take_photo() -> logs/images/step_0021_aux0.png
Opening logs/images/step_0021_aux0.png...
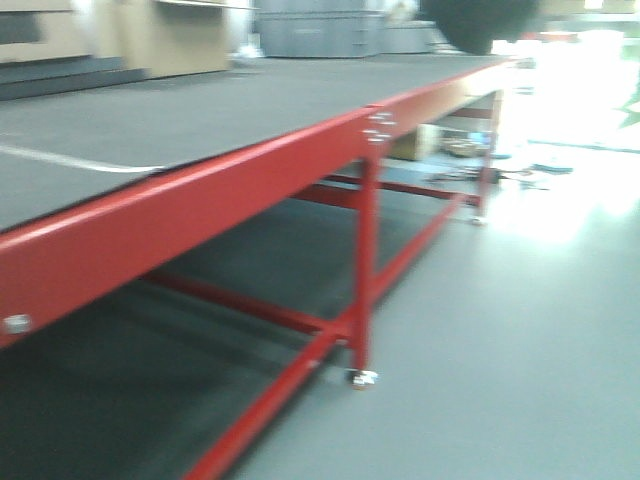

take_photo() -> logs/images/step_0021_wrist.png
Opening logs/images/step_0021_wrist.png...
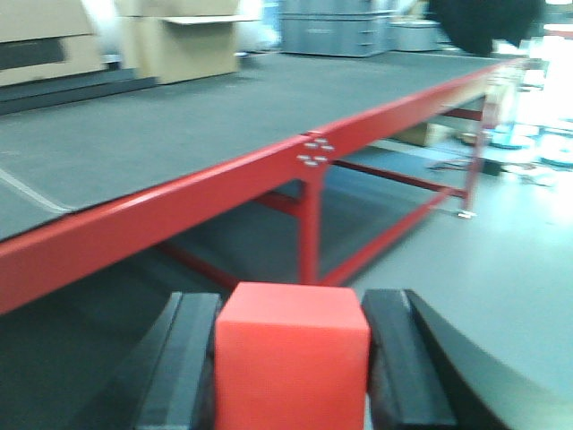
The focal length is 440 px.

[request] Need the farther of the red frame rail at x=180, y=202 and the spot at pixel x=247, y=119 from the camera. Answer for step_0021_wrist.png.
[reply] spot at pixel x=247, y=119
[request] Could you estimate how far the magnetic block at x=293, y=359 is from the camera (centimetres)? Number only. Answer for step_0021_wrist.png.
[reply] 9.9
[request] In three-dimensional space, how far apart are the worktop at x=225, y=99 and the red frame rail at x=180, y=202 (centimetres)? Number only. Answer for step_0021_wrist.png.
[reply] 69.5
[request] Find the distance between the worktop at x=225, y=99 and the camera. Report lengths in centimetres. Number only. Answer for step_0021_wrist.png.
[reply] 144.9
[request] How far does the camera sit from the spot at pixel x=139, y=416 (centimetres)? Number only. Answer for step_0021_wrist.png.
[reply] 7.3
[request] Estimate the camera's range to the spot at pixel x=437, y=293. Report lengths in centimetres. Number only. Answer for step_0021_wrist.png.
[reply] 174.7
